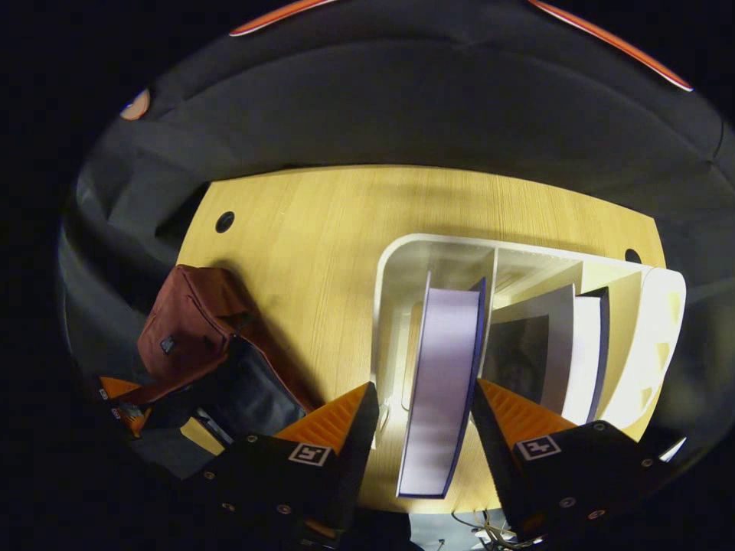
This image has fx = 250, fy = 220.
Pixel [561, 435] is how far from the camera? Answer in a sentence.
The range from the camera to pixel [561, 435] is 4.9 centimeters.
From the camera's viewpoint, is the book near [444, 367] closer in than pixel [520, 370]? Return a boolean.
True
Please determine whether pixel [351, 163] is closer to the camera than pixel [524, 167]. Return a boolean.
False
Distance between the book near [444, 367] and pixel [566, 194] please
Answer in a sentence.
Measured point to point, the book near [444, 367] and pixel [566, 194] are 47.4 centimeters apart.
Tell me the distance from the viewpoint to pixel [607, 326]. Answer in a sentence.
Relative to the camera, pixel [607, 326] sits at a depth of 8.8 centimeters.
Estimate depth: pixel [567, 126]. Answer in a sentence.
Seen from the camera, pixel [567, 126] lies at a depth of 14.4 centimeters.
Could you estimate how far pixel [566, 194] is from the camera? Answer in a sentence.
Looking through the camera, pixel [566, 194] is about 33.9 centimeters away.
